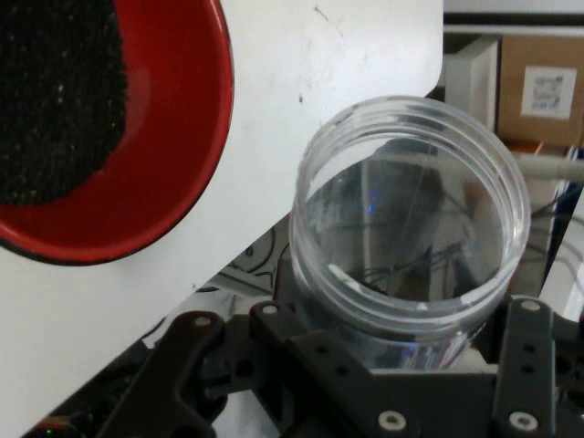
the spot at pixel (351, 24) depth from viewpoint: 49.4 cm
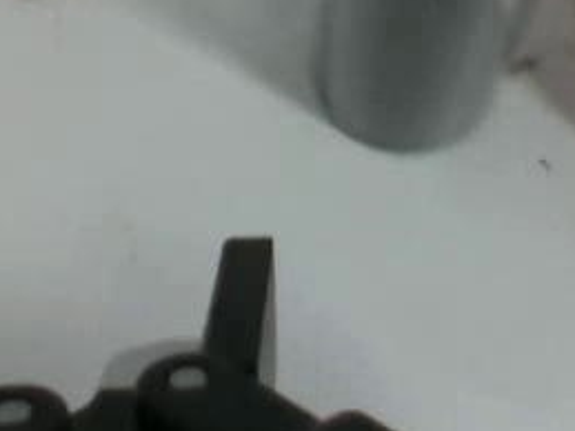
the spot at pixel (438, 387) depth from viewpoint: 43.3 cm
